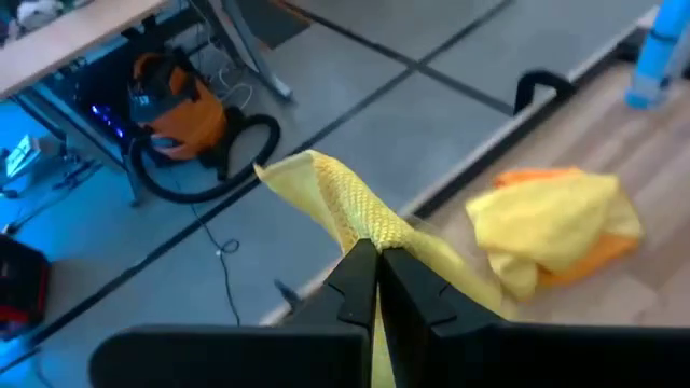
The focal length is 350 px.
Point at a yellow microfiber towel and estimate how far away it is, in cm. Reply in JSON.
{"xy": [556, 221], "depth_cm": 46.3}
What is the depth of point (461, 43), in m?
2.33
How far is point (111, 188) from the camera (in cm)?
250.5
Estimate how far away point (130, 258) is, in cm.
202.1
